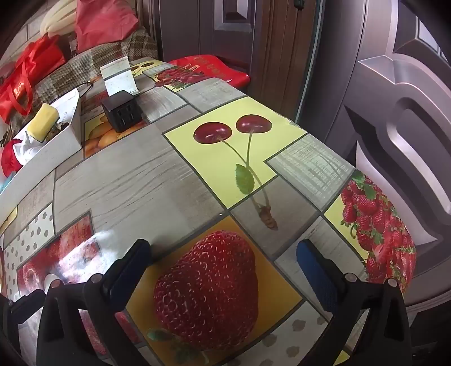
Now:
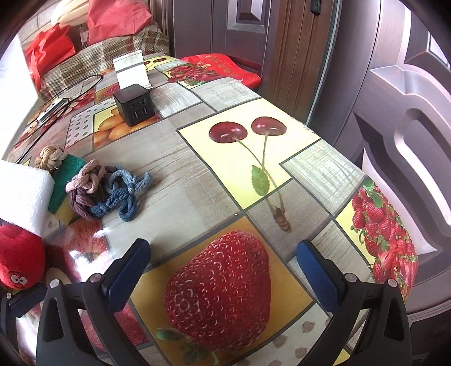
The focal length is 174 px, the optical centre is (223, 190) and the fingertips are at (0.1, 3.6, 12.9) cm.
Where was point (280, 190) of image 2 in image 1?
[265, 187]
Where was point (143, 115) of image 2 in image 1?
[130, 121]
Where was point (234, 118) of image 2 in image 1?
[219, 118]
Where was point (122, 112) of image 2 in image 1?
[110, 119]
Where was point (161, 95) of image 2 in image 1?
[148, 99]
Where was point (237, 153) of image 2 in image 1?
[222, 153]
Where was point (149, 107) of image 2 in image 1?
[136, 112]
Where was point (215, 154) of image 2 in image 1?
[200, 155]
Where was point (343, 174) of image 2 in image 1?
[331, 168]
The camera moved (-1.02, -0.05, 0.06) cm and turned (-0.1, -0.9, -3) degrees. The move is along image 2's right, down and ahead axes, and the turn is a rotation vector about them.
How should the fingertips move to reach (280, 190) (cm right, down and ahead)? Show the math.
Same point in image 1: (265, 187)
Lens distortion: too large to triangulate
Depth ≈ 13.5 cm
Right of the camera ≈ 4.6 cm
Down from the camera ≈ 0.0 cm
Offset = (right, down, depth) - fingertips = (4.6, 0.0, 13.5) - (0.1, 3.6, 12.9) = (4.5, -3.6, 0.6) cm
If I closed now, would that point be between the fingertips? no
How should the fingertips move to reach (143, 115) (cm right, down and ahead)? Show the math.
Same point in image 1: (130, 121)
Lens distortion: too large to triangulate
Depth ≈ 19.0 cm
Right of the camera ≈ -10.2 cm
Down from the camera ≈ -9.6 cm
Offset = (right, down, depth) - fingertips = (-10.2, -9.6, 19.0) - (0.1, 3.6, 12.9) = (-10.3, -13.2, 6.1) cm
If I closed now, would that point be between the fingertips? no
